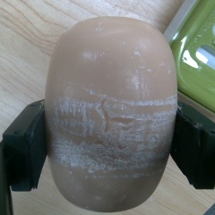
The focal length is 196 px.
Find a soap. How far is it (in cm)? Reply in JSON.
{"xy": [111, 111], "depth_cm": 6.7}
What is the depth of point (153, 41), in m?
0.069
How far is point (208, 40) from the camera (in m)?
0.130
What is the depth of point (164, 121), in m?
0.075
